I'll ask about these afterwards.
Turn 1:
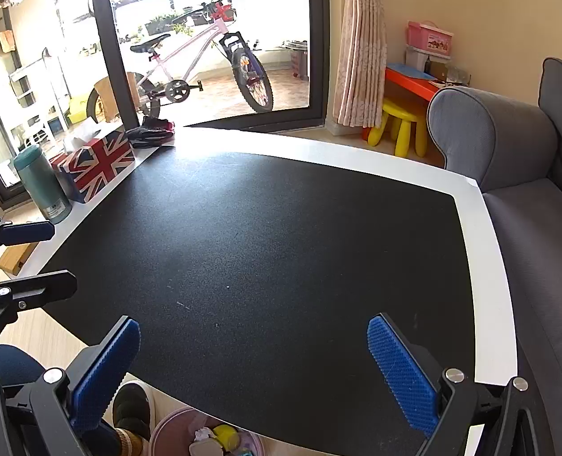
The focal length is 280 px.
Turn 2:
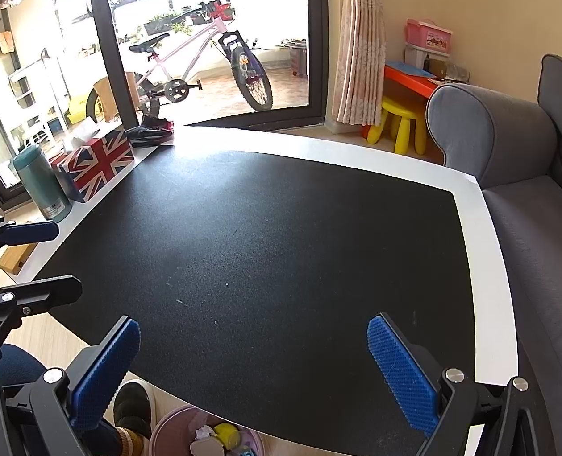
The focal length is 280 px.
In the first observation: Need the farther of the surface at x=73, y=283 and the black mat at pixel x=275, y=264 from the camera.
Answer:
The black mat at pixel x=275, y=264 is further.
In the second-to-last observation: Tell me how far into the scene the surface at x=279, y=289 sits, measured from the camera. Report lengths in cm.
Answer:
31.6 centimeters.
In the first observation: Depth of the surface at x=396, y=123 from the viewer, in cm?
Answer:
Roughly 132.4 centimeters from the viewpoint.
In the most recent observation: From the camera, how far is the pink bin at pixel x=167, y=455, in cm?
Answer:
36.5 centimeters or so.
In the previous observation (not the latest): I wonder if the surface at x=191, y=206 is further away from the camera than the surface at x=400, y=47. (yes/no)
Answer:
no
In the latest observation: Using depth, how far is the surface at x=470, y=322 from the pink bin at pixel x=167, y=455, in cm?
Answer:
My estimate is 57.1 centimeters.
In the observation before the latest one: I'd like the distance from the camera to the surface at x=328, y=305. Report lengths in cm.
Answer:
The camera is 30.1 centimeters from the surface at x=328, y=305.
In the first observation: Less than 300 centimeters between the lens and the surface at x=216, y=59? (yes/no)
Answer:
yes
